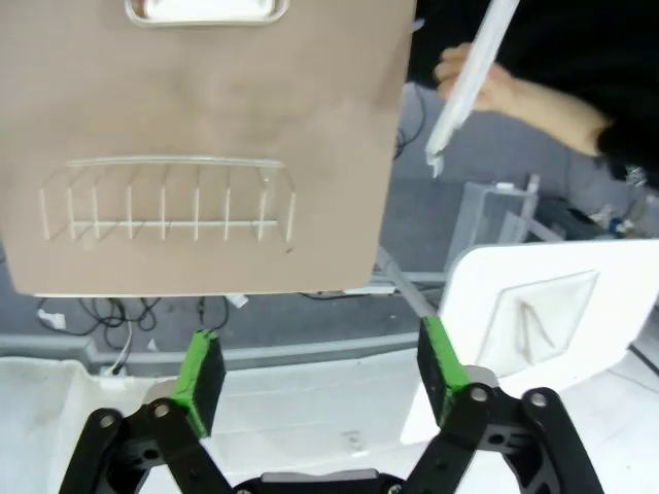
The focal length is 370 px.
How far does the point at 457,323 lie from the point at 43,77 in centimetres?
84.3

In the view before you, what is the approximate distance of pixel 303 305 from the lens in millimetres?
1693

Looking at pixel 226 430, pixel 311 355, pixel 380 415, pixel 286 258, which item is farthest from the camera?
pixel 311 355

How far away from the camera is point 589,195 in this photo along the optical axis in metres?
1.942

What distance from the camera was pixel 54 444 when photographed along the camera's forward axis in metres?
1.018

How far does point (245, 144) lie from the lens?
465 mm

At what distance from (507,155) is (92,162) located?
1.712 metres

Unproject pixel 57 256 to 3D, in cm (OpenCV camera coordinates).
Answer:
(-40.9, 0.4, 44.7)

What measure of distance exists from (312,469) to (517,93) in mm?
1416

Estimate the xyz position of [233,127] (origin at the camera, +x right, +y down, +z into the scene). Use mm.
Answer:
(-130, -163, 452)

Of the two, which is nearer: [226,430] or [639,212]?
[226,430]

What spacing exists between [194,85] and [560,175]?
2.006 metres

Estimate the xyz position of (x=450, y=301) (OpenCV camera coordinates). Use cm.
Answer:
(22.8, 9.3, 70.6)

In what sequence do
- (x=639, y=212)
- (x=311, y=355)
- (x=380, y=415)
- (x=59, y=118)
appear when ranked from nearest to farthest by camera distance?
1. (x=59, y=118)
2. (x=380, y=415)
3. (x=311, y=355)
4. (x=639, y=212)

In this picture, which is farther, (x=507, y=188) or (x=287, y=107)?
(x=507, y=188)

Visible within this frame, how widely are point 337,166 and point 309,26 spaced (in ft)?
0.649

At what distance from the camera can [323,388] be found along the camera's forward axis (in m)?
1.708

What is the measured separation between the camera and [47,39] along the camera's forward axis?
0.319 metres

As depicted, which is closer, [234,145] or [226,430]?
[234,145]

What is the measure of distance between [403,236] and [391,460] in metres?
0.985

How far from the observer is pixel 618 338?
3.583ft

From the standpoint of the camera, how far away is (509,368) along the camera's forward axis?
899 millimetres

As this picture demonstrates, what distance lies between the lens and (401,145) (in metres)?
1.483
